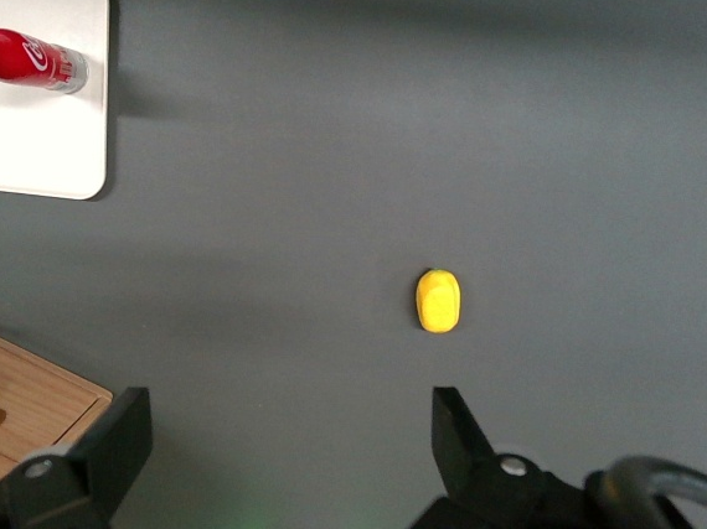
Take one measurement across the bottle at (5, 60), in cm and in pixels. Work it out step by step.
Real size ≈ 4.7 cm
Edge pixels: (0, 79), (14, 31)
Size in the image = √((14 − 0)² + (79 − 31)²) = 50 px
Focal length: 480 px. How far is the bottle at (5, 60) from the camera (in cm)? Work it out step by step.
Depth = focal length × real size ÷ size in the image = 480 × 4.7 ÷ 50 = 45.1 cm
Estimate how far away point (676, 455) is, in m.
0.64
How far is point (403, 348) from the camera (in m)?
0.62
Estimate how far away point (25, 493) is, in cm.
8.9
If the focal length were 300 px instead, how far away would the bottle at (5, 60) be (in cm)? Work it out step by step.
Depth = focal length × real size ÷ size in the image = 300 × 4.7 ÷ 50 = 28.2 cm
